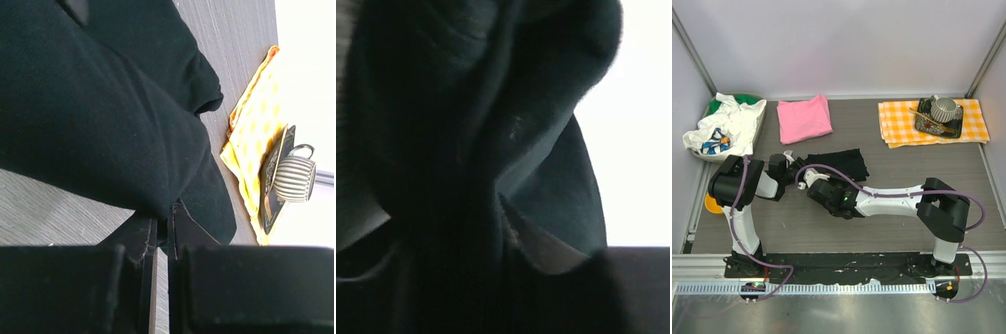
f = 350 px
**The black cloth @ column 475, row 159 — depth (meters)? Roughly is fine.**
0.09 meters from the camera.

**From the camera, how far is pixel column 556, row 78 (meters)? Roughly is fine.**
That's 0.10 meters.

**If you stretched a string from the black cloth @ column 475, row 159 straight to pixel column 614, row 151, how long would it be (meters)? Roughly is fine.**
Around 0.74 meters, point to point.

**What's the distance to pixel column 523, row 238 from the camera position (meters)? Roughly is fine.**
Close to 0.09 meters.

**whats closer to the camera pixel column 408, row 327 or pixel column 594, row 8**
Should be pixel column 408, row 327.

